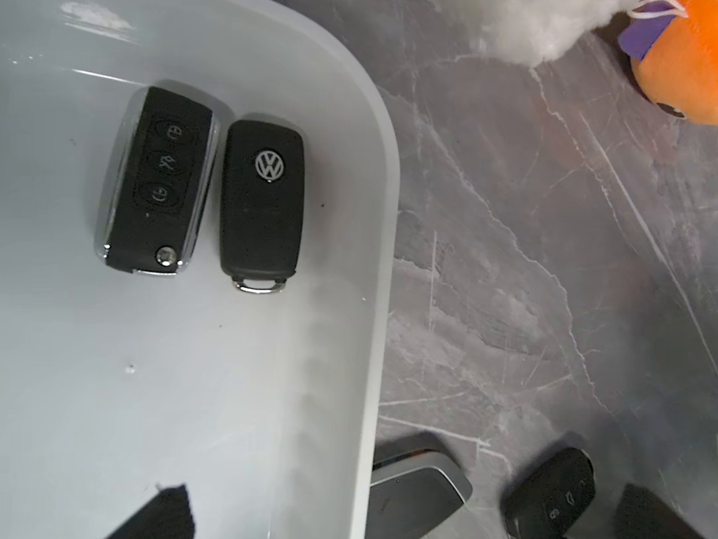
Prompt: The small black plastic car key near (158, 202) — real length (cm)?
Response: 6.7

